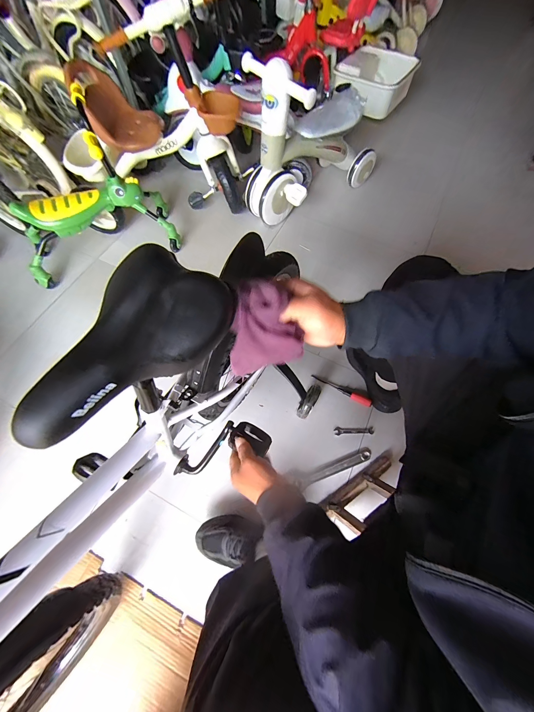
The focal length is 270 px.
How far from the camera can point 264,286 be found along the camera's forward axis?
308 millimetres

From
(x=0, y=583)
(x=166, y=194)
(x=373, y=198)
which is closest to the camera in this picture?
(x=0, y=583)

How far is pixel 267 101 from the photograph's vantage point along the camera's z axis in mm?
804

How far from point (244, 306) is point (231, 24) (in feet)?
5.45

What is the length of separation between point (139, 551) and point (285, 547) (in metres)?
0.57

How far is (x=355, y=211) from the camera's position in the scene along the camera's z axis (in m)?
1.69

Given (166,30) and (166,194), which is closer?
(166,30)

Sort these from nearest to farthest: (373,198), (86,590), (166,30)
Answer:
(86,590)
(166,30)
(373,198)

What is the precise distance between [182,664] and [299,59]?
91.36 inches

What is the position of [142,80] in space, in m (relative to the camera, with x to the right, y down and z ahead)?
(-0.555, -1.228, 1.196)

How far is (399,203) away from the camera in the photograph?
5.349 feet

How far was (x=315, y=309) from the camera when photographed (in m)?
0.33

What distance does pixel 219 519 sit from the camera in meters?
0.68

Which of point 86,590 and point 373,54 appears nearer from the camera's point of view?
point 86,590

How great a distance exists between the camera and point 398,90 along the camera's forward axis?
1.24m

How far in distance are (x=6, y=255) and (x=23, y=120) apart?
0.50 m

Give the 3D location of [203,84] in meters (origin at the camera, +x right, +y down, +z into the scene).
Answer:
(-0.247, -1.058, 1.047)

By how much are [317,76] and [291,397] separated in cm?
153.8

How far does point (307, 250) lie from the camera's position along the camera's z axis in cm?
111.3

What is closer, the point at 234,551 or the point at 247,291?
the point at 247,291

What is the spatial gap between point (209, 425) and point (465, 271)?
1788mm

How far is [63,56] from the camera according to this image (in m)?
1.18

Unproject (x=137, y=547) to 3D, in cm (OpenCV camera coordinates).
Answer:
(-33.8, 50.0, 70.2)
